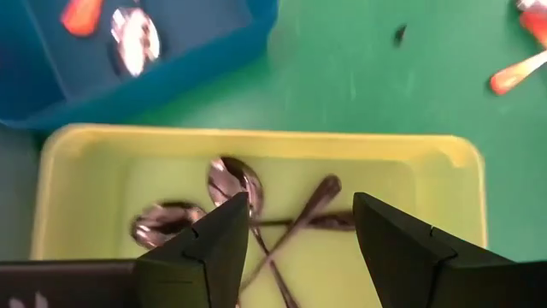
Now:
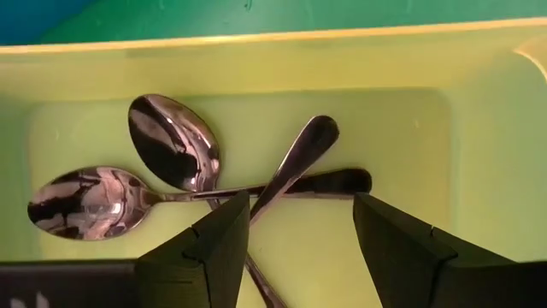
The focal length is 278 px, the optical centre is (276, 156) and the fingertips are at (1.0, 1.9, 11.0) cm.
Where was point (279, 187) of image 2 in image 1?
[302, 221]
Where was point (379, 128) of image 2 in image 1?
[367, 184]
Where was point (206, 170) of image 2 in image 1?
[255, 206]
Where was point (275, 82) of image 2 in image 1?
[304, 152]
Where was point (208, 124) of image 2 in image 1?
[258, 175]
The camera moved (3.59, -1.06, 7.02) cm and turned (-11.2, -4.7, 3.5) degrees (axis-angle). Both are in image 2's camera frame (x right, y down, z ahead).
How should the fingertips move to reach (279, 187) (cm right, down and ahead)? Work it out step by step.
Match in image 1: (302, 221)
Lens distortion: small
With the camera's turn undone = (302, 221) rotated by (11.2, 4.7, -3.5) degrees = (327, 164)
Disparity in x = 327 - 279 = 48 px
Pixels from centre = 327 - 276 = 51 px
Depth = (focal length * move right - pixels from centre * move ahead) / disparity = (278 * 3.59 - 51 * 7.02) / 48 = (998.02 - 358.02) / 48 = 640 / 48 = 13.3 cm
Right of the camera = (x - centre x) * depth / focal length = (279 - 276) * 13.3 / 278 = 0.1 cm
Down from the camera = (y - centre y) * depth / focal length = (187 - 156) * 13.3 / 278 = 1.5 cm
Offset = (right, down, depth) - fingertips = (0.1, 1.5, 13.3) - (1.0, 1.9, 11.0) = (-0.9, -0.4, 2.3) cm
Between the fingers? no
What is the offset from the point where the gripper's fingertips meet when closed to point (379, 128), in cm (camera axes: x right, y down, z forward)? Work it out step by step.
Match in image 1: (367, 184)
Lens distortion: small
With the camera's turn undone = (367, 184) rotated by (11.2, 4.7, -3.5) degrees = (393, 123)
Disparity in x = 393 - 379 = 14 px
Pixels from centre = 393 - 276 = 117 px
Depth = (focal length * move right - pixels from centre * move ahead) / disparity = (278 * 3.59 - 117 * 7.02) / 14 = (998.02 - 821.34) / 14 = 176.68 / 14 = 12.6 cm
Right of the camera = (x - centre x) * depth / focal length = (379 - 276) * 12.6 / 278 = 4.7 cm
Down from the camera = (y - centre y) * depth / focal length = (128 - 156) * 12.6 / 278 = -1.3 cm
Offset = (right, down, depth) - fingertips = (4.7, -1.3, 12.6) - (1.0, 1.9, 11.0) = (3.7, -3.2, 1.6) cm
Between the fingers? no
